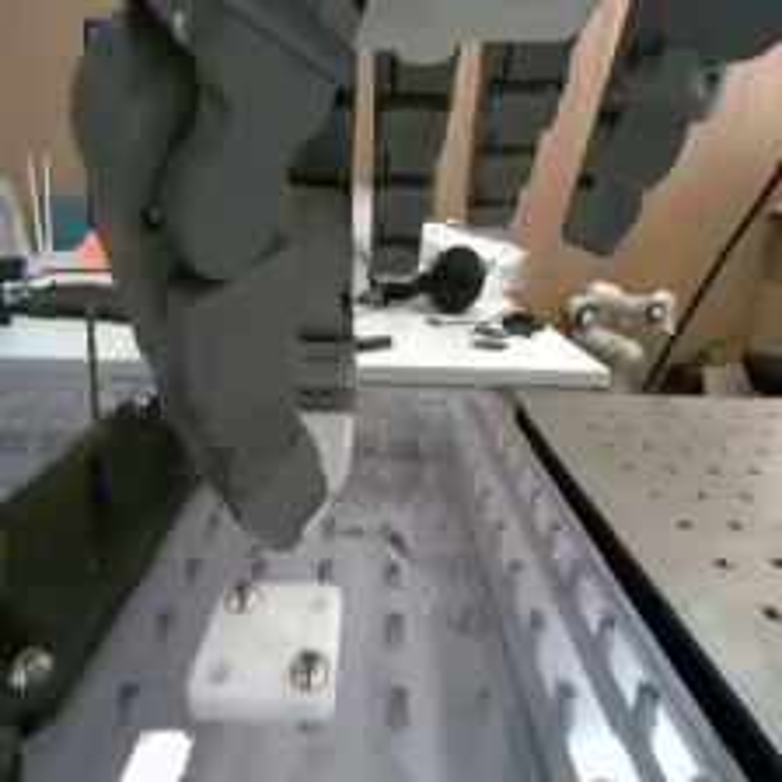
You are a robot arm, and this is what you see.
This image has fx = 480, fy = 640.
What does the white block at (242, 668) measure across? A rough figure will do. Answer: about 4 cm
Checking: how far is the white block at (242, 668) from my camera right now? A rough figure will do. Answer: about 13 cm
